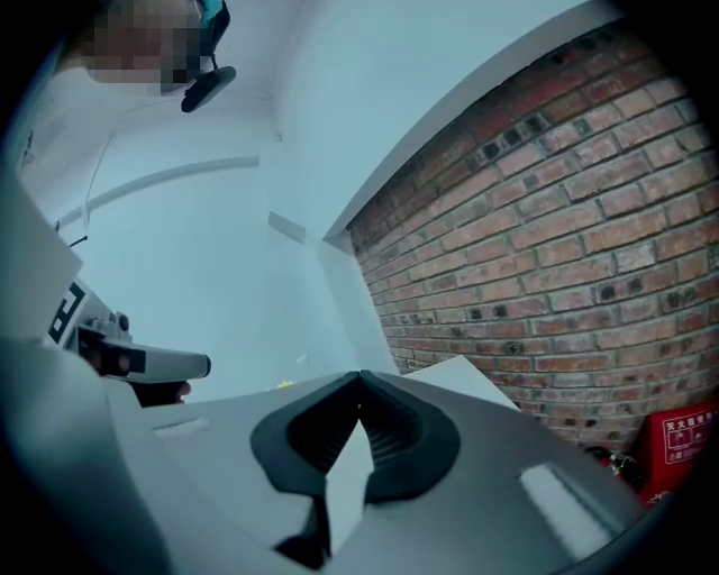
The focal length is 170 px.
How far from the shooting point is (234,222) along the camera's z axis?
0.778 meters

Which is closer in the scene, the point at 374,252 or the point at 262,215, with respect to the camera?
the point at 374,252

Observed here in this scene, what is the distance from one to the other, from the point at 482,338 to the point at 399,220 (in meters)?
0.508

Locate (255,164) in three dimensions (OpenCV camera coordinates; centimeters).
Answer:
(-69.5, -81.3, 88.8)

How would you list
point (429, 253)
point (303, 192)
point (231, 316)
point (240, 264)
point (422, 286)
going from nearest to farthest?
point (429, 253)
point (422, 286)
point (231, 316)
point (240, 264)
point (303, 192)

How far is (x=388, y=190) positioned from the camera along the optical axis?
61.2 centimetres

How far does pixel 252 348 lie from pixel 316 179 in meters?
0.865

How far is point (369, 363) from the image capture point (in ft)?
2.728

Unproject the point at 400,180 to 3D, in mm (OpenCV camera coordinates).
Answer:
(149, -386, 553)

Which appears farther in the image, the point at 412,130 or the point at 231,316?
the point at 231,316

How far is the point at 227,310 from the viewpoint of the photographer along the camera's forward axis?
69.0cm

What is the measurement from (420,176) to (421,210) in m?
0.114

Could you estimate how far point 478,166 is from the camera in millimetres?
342

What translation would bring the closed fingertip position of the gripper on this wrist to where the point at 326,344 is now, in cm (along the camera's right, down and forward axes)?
(-17.5, 26.7, 78.6)

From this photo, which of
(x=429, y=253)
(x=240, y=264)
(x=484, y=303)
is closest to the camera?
(x=484, y=303)

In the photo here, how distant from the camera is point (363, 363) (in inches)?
32.21

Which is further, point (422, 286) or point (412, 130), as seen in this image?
point (422, 286)

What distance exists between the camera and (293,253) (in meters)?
0.917

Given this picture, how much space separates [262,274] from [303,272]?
22.4cm

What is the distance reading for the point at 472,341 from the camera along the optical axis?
1.618ft

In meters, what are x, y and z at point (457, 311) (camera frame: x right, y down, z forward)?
(0.328, 0.086, 0.518)

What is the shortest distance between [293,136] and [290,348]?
122.0cm

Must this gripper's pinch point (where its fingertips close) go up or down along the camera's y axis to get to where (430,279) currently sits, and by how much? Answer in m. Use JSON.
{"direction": "up", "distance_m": 0.077}

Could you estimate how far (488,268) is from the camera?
408 mm

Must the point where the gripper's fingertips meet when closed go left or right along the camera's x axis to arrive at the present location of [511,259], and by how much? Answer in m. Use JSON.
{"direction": "right", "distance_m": 0.399}

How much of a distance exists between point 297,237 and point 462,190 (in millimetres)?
819

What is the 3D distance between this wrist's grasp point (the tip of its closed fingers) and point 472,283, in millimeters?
496
